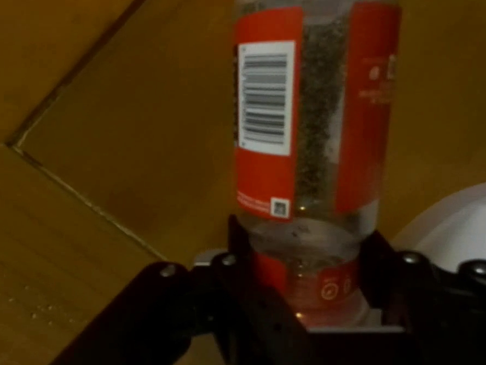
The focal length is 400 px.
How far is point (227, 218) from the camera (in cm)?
17.8
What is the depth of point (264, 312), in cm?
9.2
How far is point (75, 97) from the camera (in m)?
0.149
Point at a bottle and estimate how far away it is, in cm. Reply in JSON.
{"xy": [316, 34], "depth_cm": 11.0}
